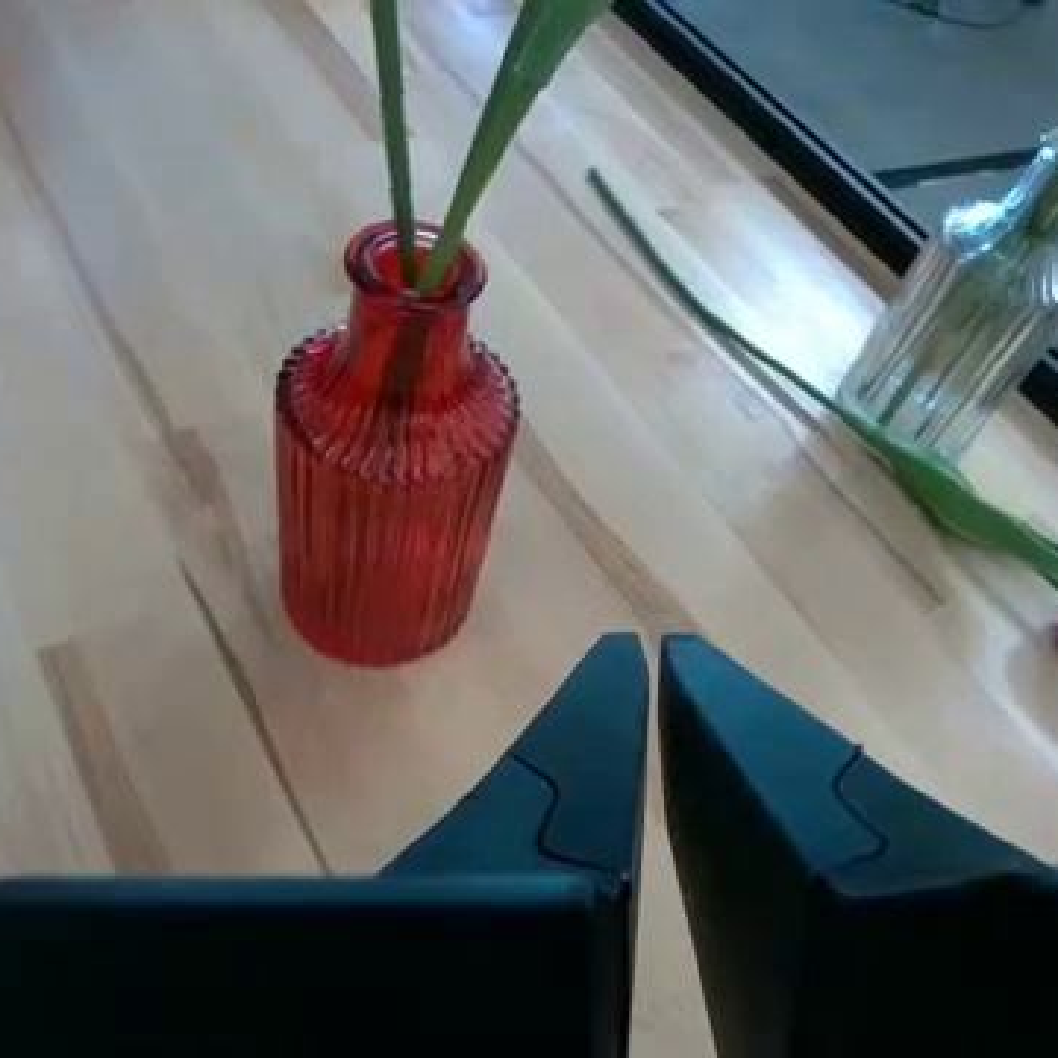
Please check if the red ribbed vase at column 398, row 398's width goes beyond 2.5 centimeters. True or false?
true
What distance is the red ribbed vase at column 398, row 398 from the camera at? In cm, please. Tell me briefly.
It's about 21.5 centimeters away.
